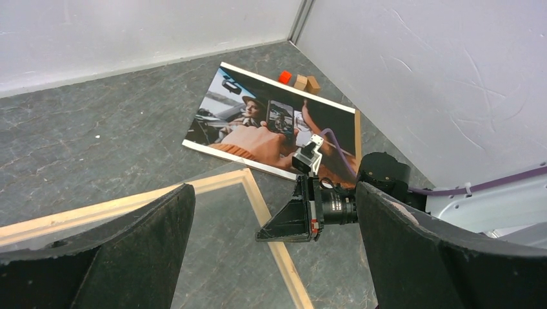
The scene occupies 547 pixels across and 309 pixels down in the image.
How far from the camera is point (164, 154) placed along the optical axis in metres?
0.545

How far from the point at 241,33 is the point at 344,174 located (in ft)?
1.625

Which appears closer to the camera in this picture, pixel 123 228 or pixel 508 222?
pixel 123 228

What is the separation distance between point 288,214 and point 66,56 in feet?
1.776

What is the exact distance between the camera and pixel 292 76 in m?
0.807

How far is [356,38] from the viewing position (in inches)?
31.04

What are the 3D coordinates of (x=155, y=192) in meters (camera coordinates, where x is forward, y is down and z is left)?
(0.489, 0.066, 0.216)

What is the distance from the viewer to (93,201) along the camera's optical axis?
0.457 meters

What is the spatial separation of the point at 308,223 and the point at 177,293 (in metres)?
0.226

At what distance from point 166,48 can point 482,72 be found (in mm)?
727

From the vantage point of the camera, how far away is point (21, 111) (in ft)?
1.661

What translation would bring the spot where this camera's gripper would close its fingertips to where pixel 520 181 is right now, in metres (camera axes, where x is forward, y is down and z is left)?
(0.164, 0.012, -0.277)

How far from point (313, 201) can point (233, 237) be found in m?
0.170

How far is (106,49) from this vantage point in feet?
1.947

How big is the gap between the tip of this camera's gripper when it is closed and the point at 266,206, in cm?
40.5

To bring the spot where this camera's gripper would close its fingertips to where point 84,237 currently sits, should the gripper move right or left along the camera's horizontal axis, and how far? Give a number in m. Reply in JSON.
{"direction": "left", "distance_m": 0.055}

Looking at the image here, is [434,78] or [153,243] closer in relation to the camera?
[153,243]

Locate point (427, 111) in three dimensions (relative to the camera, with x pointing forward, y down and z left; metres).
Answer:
(0.713, -0.113, -0.384)

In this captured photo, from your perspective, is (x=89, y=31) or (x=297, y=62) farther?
(x=297, y=62)

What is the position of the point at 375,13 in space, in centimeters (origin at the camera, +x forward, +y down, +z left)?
(72.1, -37.1, -25.5)

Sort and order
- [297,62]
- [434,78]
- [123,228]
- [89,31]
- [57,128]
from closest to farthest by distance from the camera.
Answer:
1. [123,228]
2. [57,128]
3. [89,31]
4. [434,78]
5. [297,62]

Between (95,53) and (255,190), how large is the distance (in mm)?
449

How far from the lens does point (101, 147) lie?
513 mm

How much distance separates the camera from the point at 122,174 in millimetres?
498

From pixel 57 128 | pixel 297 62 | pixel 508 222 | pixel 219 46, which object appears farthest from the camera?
pixel 297 62

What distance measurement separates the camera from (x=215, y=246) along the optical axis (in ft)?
1.564

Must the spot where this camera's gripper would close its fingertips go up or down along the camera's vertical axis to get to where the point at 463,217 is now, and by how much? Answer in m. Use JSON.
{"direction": "down", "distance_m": 0.061}
